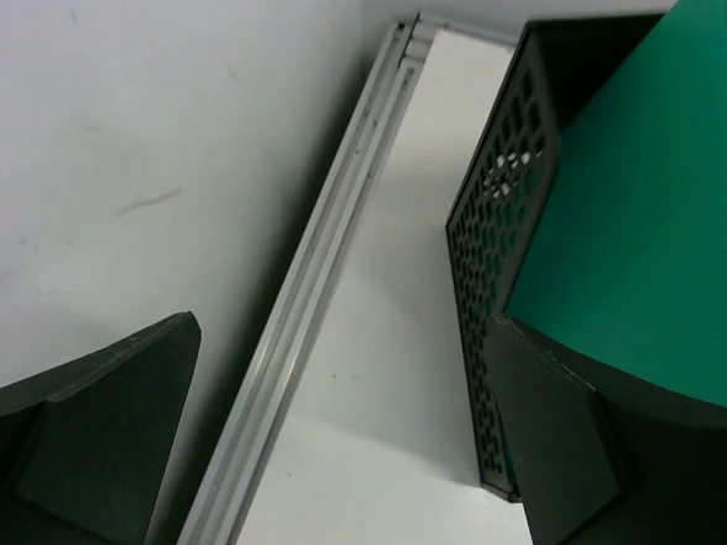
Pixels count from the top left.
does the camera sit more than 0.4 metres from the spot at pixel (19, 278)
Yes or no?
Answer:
No
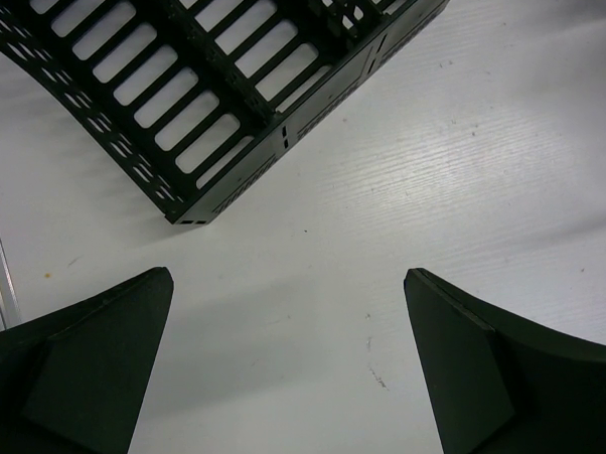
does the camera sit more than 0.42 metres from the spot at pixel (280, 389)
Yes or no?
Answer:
No
